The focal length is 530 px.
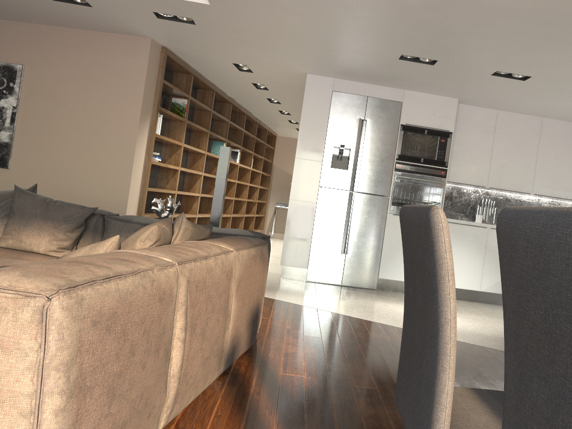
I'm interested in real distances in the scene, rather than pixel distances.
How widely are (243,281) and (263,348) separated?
783 mm

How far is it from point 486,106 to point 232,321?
516cm

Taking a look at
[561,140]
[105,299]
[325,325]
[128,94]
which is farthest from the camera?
[561,140]

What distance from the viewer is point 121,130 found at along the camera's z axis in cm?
607

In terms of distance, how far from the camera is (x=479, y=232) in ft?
21.0

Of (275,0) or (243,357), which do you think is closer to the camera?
(243,357)

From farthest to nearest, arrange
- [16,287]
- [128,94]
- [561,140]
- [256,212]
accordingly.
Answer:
[256,212], [561,140], [128,94], [16,287]

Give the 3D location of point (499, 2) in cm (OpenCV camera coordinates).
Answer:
(147, -147, 348)

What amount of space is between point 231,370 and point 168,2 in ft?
10.9

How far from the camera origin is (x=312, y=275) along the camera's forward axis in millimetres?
6469

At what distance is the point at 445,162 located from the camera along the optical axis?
21.0ft

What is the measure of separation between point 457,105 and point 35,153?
16.2 feet

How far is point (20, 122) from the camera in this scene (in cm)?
629

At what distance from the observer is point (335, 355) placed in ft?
11.0

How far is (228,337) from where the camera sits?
2667 mm

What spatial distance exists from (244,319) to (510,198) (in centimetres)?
532

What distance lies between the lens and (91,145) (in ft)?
20.1

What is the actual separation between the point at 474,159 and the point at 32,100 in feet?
17.3

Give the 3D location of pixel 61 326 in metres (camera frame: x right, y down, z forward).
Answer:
(-0.52, 0.26, 1.31)

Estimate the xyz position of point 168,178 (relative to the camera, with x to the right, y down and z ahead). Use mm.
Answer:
(-1548, -481, 7275)

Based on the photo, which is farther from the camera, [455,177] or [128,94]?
[455,177]

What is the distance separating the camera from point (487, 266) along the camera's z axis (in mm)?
6400

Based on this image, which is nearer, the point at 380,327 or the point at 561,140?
the point at 380,327
